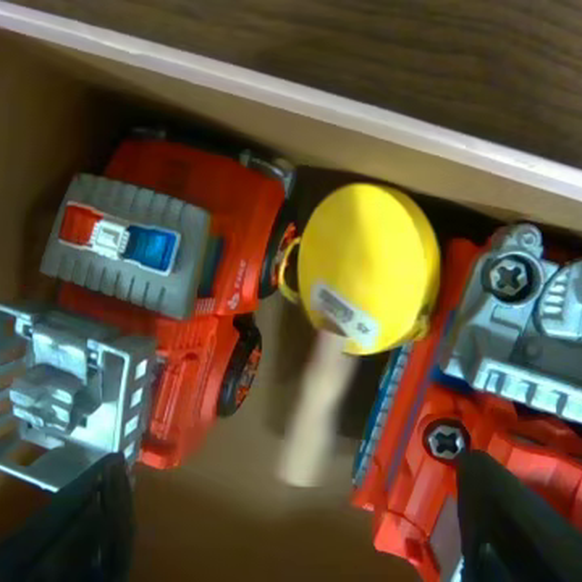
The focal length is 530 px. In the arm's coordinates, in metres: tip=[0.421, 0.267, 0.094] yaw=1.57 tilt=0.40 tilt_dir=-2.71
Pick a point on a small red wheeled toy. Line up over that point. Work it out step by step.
Small red wheeled toy: pixel (175, 227)
Spot straight below the gripper: (327, 366)
Gap right in the image ≈ -0.032 m
Gap up in the image ≈ 0.047 m
Image right, in the arm's axes = (cos(yaw), sin(yaw)) = (cos(1.57), sin(1.57)) = (0.001, 1.000)
Image up, in the arm's axes = (-sin(yaw), cos(yaw)) = (-1.000, 0.001)
Move = gap right * image right + gap up * image up = -0.032 * (0.001, 1.000) + 0.047 * (-1.000, 0.001) = (-0.047, -0.032) m
New position = tip + move = (0.421, 0.267) + (-0.047, -0.032) = (0.374, 0.235) m
Length of the move = sqrt((-0.047)^2 + (-0.032)^2) = 0.057 m
Lined up already (within 0.02 m)? 0.057 >= 0.02, so no
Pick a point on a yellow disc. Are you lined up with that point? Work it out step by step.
Yellow disc: pixel (369, 249)
Spot straight below the gripper: (327, 366)
Gap right in the image ≈ 0.014 m
Gap up in the image ≈ 0.042 m
Image right, in the arm's axes = (cos(yaw), sin(yaw)) = (cos(1.57), sin(1.57)) = (0.001, 1.000)
Image up, in the arm's axes = (-sin(yaw), cos(yaw)) = (-1.000, 0.001)
Move = gap right * image right + gap up * image up = 0.014 * (0.001, 1.000) + 0.042 * (-1.000, 0.001) = (-0.042, 0.014) m
New position = tip + move = (0.421, 0.267) + (-0.042, 0.014) = (0.379, 0.281) m
Length of the move = sqrt((-0.042)^2 + 0.014^2) = 0.044 m
Lined up (within 0.02 m)? 0.044 >= 0.02, so no
